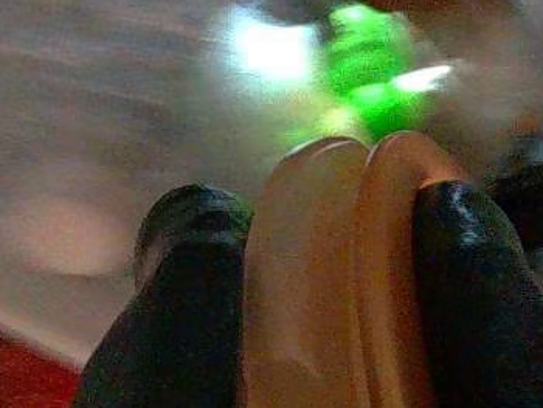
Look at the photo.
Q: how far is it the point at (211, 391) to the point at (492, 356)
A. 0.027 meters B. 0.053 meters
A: A.
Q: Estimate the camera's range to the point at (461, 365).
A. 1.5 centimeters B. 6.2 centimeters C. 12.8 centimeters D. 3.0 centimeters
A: B.
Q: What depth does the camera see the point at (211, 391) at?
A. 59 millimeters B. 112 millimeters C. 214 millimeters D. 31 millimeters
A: A.
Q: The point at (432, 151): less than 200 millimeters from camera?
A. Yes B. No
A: A.
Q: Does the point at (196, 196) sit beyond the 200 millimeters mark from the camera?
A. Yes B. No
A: B.
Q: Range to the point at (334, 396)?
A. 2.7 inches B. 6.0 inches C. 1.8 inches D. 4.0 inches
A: A.
